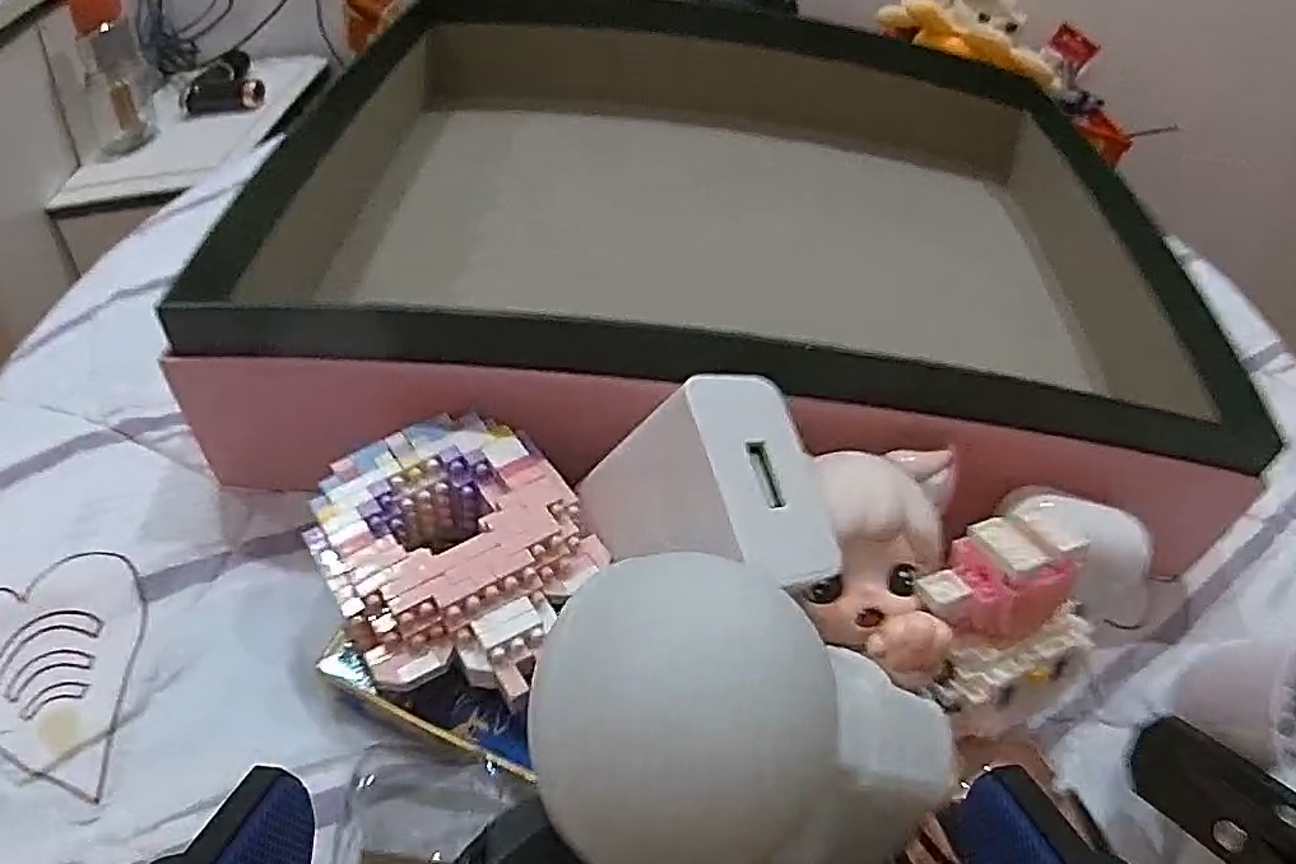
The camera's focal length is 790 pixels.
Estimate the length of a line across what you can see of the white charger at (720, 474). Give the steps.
True size ≈ 4.3 cm
Endpoints: (609, 453), (824, 494)
Apparent size = √((824 - 609)² + (494 - 453)²) = 219 px
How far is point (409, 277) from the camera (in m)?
0.237
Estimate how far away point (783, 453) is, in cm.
14.2
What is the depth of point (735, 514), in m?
0.130
